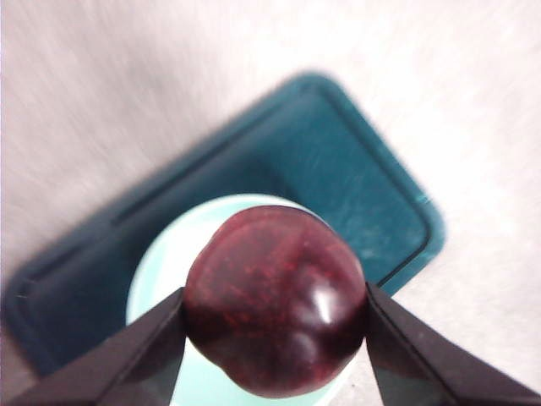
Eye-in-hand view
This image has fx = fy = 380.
Is the red apple narrow enough for the jaws at an opening of 0.02 m?
Nope
Please state how far the red apple at x=275, y=292 has to travel left/right, up/down and forward/back, in directions relative to the camera, to get to the dark tray at x=303, y=147. Answer in metres.
Right 0.02 m, up 0.06 m, forward 0.18 m
